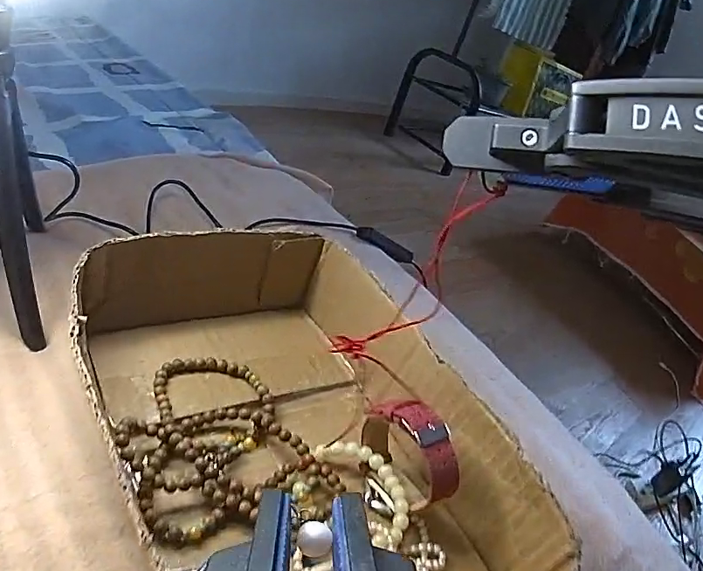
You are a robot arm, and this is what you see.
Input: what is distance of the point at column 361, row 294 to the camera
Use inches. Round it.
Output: 13 in
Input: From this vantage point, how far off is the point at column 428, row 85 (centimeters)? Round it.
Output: 183 cm
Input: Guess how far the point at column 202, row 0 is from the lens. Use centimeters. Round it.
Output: 148 cm
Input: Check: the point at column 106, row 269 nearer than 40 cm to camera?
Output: yes
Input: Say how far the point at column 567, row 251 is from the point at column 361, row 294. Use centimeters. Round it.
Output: 148 cm
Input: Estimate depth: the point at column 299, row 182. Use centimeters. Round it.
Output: 59 cm
